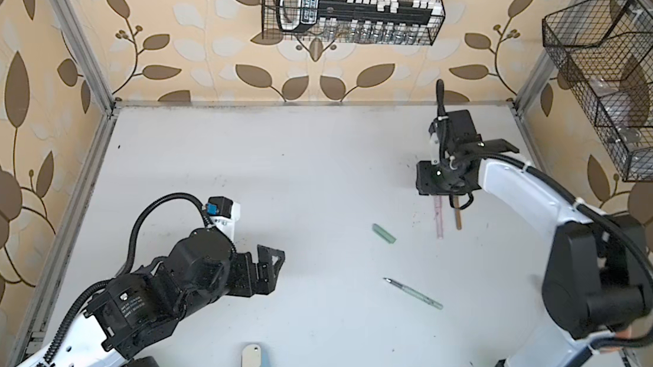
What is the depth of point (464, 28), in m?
1.061
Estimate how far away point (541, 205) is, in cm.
54.2
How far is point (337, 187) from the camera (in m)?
0.915
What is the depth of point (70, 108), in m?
1.092
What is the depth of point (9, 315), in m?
0.844
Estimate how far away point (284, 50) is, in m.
1.127
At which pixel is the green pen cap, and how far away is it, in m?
(376, 228), 0.972 m
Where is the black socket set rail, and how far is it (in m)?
(301, 6), 0.847 m
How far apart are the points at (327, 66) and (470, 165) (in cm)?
57.9
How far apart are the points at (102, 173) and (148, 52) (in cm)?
33.2
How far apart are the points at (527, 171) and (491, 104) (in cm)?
70.3
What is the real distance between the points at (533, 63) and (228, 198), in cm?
93.9
